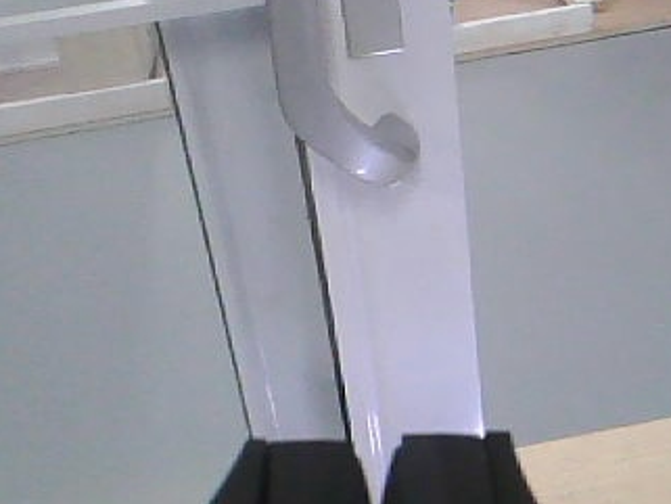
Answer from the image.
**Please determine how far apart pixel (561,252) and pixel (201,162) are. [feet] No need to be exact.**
5 ft.

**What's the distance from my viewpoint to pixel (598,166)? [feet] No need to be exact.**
7 ft.

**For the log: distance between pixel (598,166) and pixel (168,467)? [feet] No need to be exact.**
4 ft.

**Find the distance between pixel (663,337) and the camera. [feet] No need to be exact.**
5 ft.

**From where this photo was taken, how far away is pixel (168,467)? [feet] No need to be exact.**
5 ft.

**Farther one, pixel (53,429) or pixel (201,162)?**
Pixel (53,429).

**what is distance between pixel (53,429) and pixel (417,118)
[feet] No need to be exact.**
3 ft.

